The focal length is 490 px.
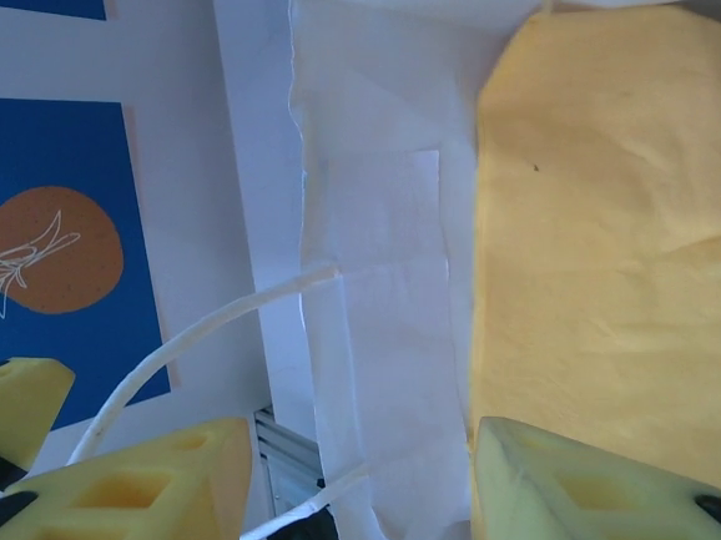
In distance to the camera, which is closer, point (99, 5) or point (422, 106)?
point (422, 106)

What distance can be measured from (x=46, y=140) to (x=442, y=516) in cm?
65.5

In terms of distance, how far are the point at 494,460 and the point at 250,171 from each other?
0.647m

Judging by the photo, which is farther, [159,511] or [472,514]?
[472,514]

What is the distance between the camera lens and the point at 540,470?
0.229 ft

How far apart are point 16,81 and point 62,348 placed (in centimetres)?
33.3

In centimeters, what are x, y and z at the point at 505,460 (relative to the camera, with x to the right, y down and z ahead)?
(2.2, 3.0, 7.6)

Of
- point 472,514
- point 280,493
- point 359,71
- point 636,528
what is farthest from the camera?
point 280,493

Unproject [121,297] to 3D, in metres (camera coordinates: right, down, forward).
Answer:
(-0.327, 0.037, 0.665)

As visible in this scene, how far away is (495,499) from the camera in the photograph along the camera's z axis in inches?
3.22

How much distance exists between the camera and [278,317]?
2.260ft

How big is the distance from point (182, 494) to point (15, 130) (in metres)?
0.682

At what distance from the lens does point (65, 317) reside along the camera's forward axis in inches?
24.37

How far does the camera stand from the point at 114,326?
65.9 centimetres

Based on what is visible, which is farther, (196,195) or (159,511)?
(196,195)

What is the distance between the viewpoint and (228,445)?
80 millimetres

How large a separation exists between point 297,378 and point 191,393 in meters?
0.177

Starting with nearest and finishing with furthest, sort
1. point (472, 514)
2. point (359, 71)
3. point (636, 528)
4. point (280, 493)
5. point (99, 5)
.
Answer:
point (636, 528)
point (359, 71)
point (472, 514)
point (99, 5)
point (280, 493)

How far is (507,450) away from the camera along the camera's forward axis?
7.6 cm

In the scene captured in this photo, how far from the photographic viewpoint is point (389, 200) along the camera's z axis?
0.159 metres

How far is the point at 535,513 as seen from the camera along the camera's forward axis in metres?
0.064

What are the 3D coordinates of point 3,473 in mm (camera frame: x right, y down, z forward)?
(-178, 101, 240)

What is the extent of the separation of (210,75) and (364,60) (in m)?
0.684
